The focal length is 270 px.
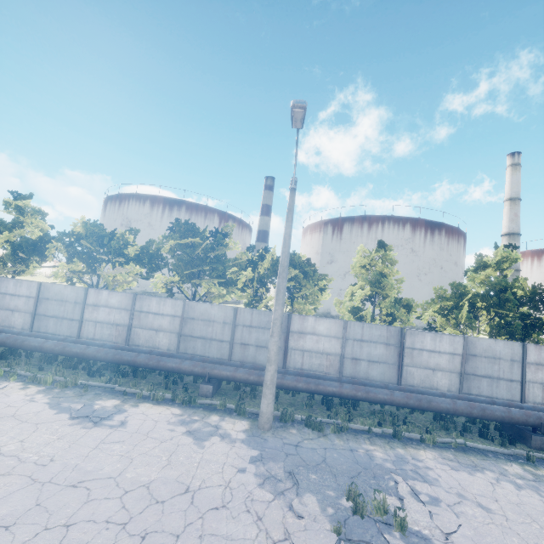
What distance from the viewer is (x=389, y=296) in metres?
15.6

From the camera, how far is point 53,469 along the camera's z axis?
6.21m

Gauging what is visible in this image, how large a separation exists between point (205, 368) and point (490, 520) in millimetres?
9604

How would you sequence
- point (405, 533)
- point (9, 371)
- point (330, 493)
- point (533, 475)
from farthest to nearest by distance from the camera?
point (9, 371)
point (533, 475)
point (330, 493)
point (405, 533)

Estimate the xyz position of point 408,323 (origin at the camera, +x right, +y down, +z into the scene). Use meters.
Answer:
(8.03, 3.03, 16.02)

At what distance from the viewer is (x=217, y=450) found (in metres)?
7.75

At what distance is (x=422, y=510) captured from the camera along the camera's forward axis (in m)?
6.25

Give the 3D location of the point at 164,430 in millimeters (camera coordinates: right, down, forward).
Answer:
(-3335, 4917, 8438)

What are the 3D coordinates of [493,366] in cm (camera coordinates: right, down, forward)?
(1093, 468, 1343)

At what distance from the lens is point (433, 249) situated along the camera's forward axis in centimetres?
7494

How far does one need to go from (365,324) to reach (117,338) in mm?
13478

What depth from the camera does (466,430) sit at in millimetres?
11016

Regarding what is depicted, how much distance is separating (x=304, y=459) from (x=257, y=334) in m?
7.10

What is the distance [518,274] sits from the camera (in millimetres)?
69688

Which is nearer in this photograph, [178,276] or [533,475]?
[533,475]

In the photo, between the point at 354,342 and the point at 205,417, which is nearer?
the point at 205,417

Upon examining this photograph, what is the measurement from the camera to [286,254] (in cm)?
978

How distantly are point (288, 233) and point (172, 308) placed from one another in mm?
8624

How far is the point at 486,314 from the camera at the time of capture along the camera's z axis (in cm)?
1658

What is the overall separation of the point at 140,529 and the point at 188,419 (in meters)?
4.37

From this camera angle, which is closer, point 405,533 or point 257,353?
point 405,533

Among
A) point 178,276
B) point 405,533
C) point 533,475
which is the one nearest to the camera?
point 405,533

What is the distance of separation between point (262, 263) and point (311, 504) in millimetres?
13927
